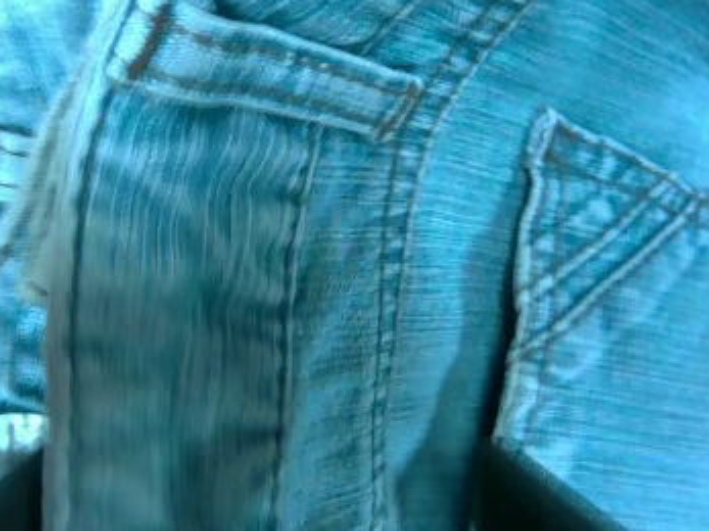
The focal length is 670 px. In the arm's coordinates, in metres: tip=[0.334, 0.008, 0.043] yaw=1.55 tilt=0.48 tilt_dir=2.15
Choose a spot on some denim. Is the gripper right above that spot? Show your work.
Denim: pixel (473, 184)
Where the gripper would land: (183, 358)
Offset right in the picture ~ 0.076 m
Offset up in the picture ~ 0.033 m
Picture right, in the arm's axes = (cos(yaw), sin(yaw)) = (cos(1.55), sin(1.55)) = (0.021, 1.000)
Picture up, in the arm's axes = (-sin(yaw), cos(yaw)) = (-1.000, 0.021)
Move = offset right * picture right + offset up * picture up = 0.076 * (0.021, 1.000) + 0.033 * (-1.000, 0.021) = (-0.031, 0.077) m
Goal = tip + move = (0.334, 0.008) + (-0.031, 0.077) = (0.303, 0.085) m
Distance to move = sqrt((-0.031)**2 + 0.077**2) = 0.083 m
Lined up (within 0.02 m)? 0.083 >= 0.02, so no
